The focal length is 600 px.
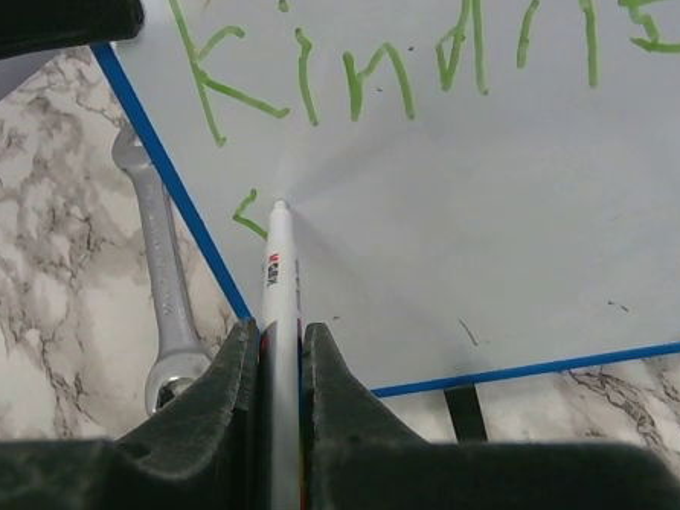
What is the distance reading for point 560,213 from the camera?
20.6cm

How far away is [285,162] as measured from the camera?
0.193 m

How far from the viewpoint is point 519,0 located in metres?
0.162

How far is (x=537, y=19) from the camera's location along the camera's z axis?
165 millimetres

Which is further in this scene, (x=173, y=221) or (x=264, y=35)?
(x=173, y=221)

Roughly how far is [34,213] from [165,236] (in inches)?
4.67

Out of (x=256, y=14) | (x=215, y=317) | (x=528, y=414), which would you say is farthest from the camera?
(x=215, y=317)

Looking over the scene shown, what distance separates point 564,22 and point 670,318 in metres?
0.134

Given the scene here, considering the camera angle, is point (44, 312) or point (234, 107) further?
point (44, 312)

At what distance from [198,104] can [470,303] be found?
12.5cm

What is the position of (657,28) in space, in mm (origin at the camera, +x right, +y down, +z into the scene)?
(87, -62, 166)

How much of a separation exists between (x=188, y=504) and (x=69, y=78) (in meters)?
0.492

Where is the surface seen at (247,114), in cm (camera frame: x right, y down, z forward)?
(-2.8, -4.3, 18.2)

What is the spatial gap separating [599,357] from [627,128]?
0.107 m

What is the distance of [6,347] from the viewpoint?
14.27 inches

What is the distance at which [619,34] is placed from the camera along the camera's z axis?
0.549 ft

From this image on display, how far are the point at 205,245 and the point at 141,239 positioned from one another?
17.6 cm

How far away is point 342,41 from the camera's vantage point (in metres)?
0.168

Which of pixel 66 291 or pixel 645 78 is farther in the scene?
pixel 66 291

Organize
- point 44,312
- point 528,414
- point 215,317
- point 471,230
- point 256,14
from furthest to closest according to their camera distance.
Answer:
point 44,312 > point 215,317 > point 528,414 > point 471,230 > point 256,14

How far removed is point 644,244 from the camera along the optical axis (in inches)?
8.44

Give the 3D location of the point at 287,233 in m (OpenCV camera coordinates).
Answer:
(-0.016, -0.006, 0.180)

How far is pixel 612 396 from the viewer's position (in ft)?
0.857
